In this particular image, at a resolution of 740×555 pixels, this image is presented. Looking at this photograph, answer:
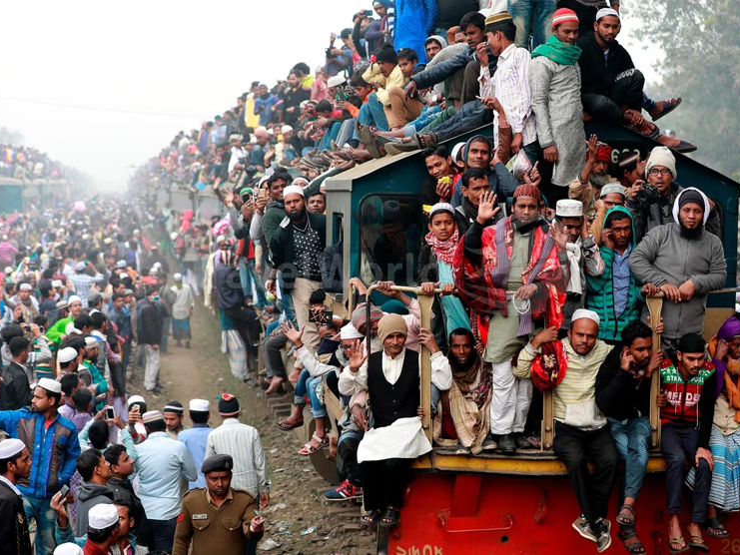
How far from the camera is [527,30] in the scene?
25.8ft

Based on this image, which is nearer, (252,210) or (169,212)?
(252,210)

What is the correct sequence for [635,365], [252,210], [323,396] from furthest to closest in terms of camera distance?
[252,210] > [323,396] > [635,365]

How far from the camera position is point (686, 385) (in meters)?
5.76

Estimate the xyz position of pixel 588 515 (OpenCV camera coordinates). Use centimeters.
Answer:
(139, 152, 557)

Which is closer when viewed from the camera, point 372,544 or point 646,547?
point 646,547

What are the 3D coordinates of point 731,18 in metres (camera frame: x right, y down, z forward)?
(11.59, -8.31, 28.00)

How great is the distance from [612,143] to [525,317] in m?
2.41

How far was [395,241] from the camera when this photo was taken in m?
7.69

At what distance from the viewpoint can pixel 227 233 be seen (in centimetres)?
1659

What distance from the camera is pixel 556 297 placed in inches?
231

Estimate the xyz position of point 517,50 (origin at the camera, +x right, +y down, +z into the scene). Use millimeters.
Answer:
(1251, -1923, 7407)

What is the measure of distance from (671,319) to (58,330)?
8.71 meters

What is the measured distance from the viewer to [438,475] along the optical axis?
595 cm

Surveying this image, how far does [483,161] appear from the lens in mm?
7047

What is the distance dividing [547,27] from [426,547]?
4655 millimetres

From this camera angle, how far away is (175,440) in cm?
708

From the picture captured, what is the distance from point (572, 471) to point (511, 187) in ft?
7.90

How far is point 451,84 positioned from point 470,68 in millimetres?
506

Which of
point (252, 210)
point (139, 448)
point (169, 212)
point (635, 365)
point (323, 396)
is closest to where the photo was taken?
point (635, 365)

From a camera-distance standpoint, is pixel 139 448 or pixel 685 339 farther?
pixel 139 448

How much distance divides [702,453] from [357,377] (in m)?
2.48

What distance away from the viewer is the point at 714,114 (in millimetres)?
32547
